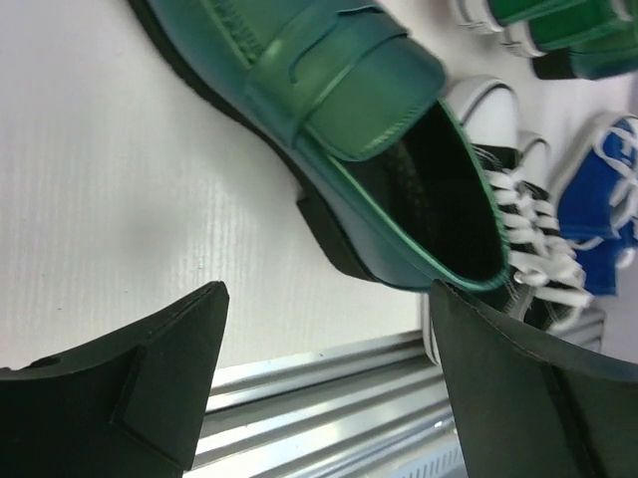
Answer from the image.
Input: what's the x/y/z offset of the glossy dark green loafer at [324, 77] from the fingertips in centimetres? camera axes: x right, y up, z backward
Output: (-0.1, 8.4, -0.5)
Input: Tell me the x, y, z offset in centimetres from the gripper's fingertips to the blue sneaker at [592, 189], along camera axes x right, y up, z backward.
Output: (29.7, 7.5, -27.8)
